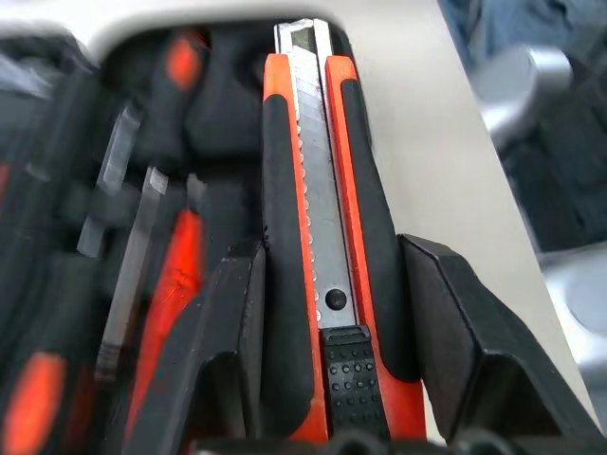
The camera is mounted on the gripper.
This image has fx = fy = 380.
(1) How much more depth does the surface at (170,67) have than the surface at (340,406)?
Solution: about 11.8 cm
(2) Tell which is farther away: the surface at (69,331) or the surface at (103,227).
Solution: the surface at (103,227)
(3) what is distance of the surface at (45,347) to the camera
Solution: about 12.8 cm
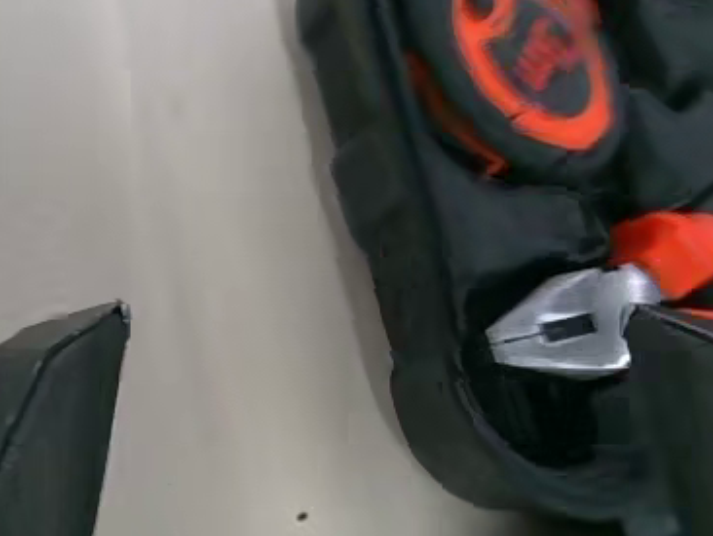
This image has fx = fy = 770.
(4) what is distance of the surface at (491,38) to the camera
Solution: about 17.5 cm
